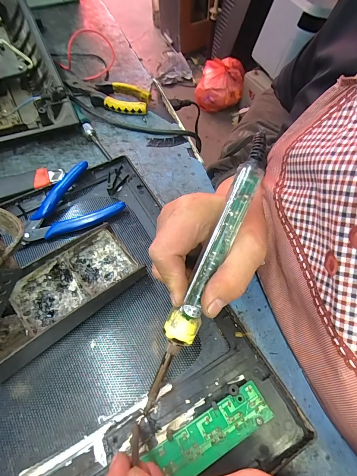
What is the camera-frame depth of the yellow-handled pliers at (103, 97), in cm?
43.7
